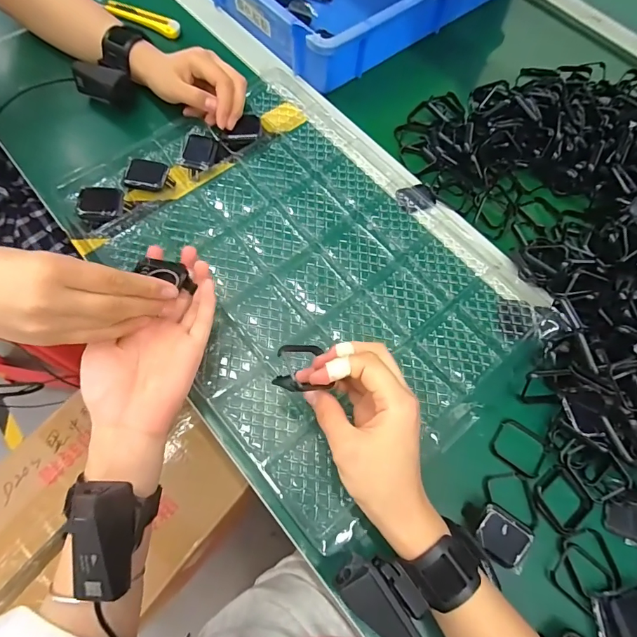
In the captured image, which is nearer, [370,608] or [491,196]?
[370,608]

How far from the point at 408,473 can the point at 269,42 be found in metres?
0.54

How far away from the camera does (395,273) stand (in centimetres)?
40.8

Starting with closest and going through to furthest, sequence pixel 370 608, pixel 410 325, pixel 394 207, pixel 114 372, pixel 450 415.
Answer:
pixel 370 608
pixel 114 372
pixel 450 415
pixel 410 325
pixel 394 207

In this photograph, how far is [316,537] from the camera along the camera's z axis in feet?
1.00

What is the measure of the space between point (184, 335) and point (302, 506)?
167mm

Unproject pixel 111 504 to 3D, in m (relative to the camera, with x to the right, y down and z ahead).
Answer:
(-0.130, 0.117, 0.251)

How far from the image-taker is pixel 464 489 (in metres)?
0.34

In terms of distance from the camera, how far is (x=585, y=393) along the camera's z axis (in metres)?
0.35

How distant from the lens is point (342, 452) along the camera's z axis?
0.26m

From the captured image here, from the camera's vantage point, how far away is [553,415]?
0.35 metres

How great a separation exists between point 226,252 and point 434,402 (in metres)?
0.25

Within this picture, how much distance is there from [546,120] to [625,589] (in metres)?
0.46

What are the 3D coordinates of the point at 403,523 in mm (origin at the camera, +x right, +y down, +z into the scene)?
(54, 129, 251)

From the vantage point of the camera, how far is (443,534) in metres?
0.25

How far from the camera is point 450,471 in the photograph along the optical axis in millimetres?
337

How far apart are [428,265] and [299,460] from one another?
0.23 meters

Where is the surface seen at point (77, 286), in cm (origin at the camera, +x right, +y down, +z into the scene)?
(-15.9, -2.1, 26.3)

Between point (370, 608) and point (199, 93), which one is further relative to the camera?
point (199, 93)

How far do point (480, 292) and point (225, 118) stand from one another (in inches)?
12.85

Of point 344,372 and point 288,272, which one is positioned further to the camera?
point 288,272

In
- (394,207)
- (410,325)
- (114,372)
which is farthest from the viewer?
(394,207)

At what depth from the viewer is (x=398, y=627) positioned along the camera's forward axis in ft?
0.84
